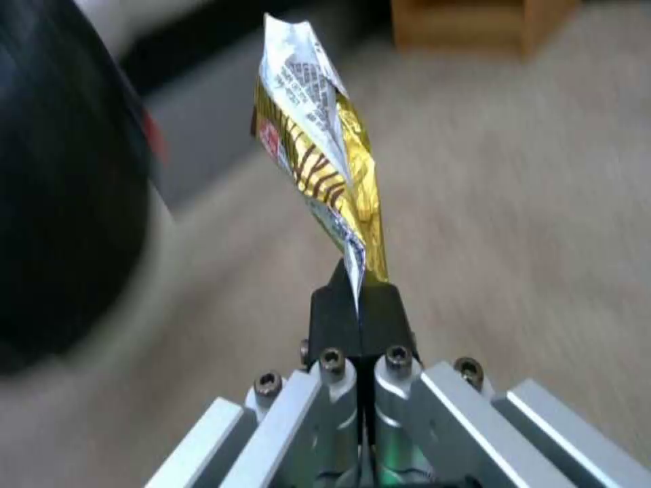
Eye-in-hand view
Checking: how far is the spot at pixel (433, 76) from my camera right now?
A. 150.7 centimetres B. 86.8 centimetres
B. 86.8 centimetres
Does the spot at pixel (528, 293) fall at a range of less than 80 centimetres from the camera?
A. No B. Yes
B. Yes
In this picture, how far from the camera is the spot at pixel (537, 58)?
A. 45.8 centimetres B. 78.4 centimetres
B. 78.4 centimetres
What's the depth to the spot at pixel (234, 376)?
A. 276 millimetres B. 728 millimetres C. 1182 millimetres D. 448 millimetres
D. 448 millimetres
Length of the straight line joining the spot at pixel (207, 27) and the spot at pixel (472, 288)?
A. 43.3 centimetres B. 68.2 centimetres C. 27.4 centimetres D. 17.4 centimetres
B. 68.2 centimetres
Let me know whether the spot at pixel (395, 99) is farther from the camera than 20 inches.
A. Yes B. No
A. Yes
